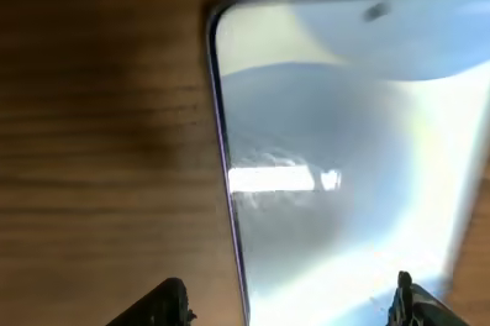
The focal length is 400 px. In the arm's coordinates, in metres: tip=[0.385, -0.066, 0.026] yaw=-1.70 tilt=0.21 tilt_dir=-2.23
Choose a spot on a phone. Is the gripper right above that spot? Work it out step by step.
Phone: at (362, 67)
Going straight down, the gripper lands at: (275, 218)
Offset right in the image ≈ 0.021 m
Offset up in the image ≈ 0.047 m
Image right, in the arm's axes = (cos(yaw), sin(yaw)) = (cos(-1.70), sin(-1.70)) = (-0.129, -0.992)
Image up, in the arm's axes = (-sin(yaw), cos(yaw)) = (0.992, -0.129)
Move = offset right × image right + offset up × image up = 0.021 × (-0.129, -0.992) + 0.047 × (0.992, -0.129) = (0.044, -0.027) m
New position = tip + move = (0.385, -0.066) + (0.044, -0.027) = (0.429, -0.093) m
Length of the move = √(0.044² + (-0.027)²) = 0.052 m
Lined up (within 0.02 m)? 0.052 ≥ 0.02, so no
